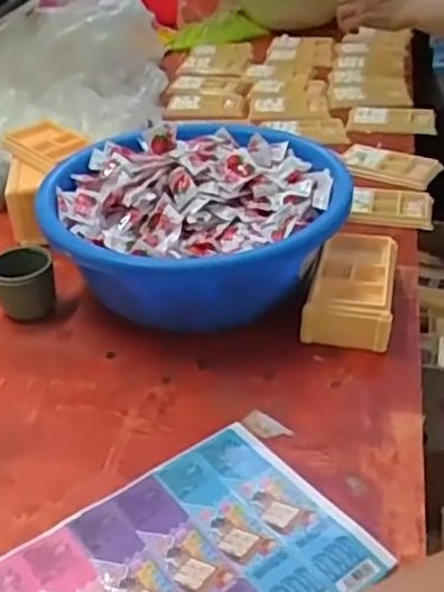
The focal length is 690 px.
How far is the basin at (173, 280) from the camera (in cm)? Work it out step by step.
Endpoints: (35, 218), (348, 218)
Real size ~ 34.4 cm
Size in pixels = 348 - 35 = 313 px
Distance from the camera = focal length * real size / size in pixels = 690 * 34.4 / 313 = 75.8 cm
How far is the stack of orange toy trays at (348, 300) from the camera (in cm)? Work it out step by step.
Endpoints: (348, 232), (348, 348)
Real size ~ 12.0 cm
Size in pixels = 348 - 232 = 116 px
Distance from the camera = focal length * real size / size in pixels = 690 * 12.0 / 116 = 71.4 cm
